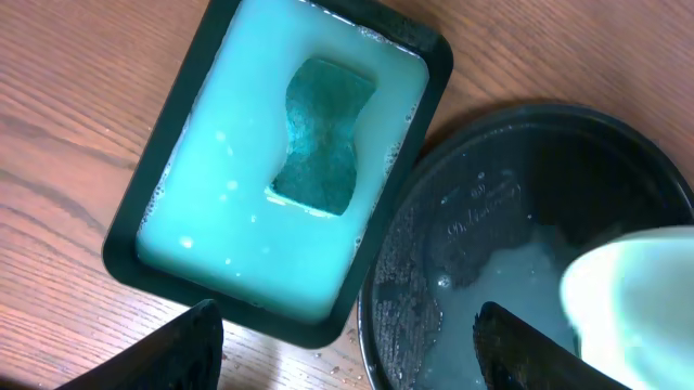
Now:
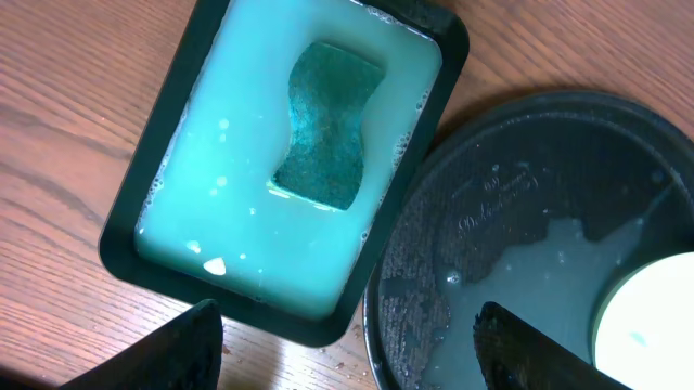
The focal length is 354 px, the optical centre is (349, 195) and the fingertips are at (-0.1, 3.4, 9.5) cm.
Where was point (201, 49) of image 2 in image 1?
[203, 64]
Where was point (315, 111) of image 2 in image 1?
[311, 123]
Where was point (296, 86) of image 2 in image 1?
[293, 98]
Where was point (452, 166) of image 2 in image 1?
[440, 174]
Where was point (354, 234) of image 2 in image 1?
[348, 239]
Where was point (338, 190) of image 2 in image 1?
[333, 196]
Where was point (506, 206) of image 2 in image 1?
[493, 212]
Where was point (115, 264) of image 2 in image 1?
[117, 269]
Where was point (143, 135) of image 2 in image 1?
[147, 145]
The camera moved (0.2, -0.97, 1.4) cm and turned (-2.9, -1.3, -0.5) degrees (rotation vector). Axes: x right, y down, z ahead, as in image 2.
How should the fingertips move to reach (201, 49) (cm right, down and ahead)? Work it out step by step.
Match in image 1: (203, 64)
Lens distortion: small
Without the rotation = (203, 64) rotated by (2.9, 1.3, 0.5) degrees = (211, 43)
Parallax in x = 211 - 201 = 10 px
Pixels from centre = 211 - 349 = -138 px
Depth = (focal length * move right - pixels from centre * move ahead) / parallax = (354 * 0.2 - (-138) * 1.4) / 10 = (70.8 - (-193.2)) / 10 = 264 / 10 = 26.4 cm
Right of the camera ≈ -11.2 cm
Down from the camera ≈ -11.0 cm
From the fingertips = (right, down, depth) - fingertips = (-11.2, -11.0, 26.4) - (-0.1, 3.4, 9.5) = (-11.1, -14.4, 16.9) cm
Between the fingers? no
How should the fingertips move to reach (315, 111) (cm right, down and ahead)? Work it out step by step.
Match in image 1: (311, 123)
Lens distortion: small
Without the rotation = (311, 123) rotated by (2.9, 1.3, 0.5) degrees = (319, 104)
Parallax in y = 104 - 111 = -7 px, too small to triangulate
Depth ≈ 26.6 cm
Right of the camera = (x - centre x) * depth / focal length = (315 - 349) * 26.6 / 354 = -2.6 cm
Down from the camera = (y - centre y) * depth / focal length = (111 - 195) * 26.6 / 354 = -6.3 cm
From the fingertips = (right, down, depth) - fingertips = (-2.6, -6.3, 26.6) - (-0.1, 3.4, 9.5) = (-2.5, -9.7, 17.1) cm
Between the fingers? no
